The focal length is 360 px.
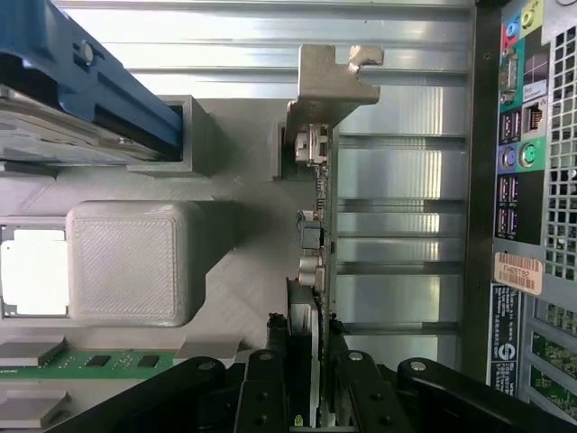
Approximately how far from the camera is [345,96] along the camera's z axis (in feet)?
0.320

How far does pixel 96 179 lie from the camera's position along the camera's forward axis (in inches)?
8.41

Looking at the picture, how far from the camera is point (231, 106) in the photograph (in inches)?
8.43

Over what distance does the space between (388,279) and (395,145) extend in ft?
0.279

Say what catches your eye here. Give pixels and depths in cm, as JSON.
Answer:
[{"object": "green memory stick", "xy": [91, 362], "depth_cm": 20.6}, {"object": "gpu", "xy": [316, 226], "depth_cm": 14.0}]

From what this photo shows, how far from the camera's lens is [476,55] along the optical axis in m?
0.202

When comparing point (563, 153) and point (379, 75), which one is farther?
point (379, 75)

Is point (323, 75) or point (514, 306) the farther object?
point (514, 306)

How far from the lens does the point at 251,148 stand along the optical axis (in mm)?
216

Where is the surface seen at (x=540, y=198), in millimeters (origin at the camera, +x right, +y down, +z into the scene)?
(124, -11, 172)

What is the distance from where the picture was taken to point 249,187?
8.56 inches

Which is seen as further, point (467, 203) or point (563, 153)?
point (467, 203)

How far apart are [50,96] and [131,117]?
1.62 inches

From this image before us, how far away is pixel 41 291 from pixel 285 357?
169 millimetres

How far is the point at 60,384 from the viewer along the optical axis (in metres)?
0.220

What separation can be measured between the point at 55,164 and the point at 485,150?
25.1cm

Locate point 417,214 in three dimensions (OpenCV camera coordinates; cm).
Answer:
(8.3, -0.4, 22.6)

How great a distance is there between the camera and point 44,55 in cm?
7.3
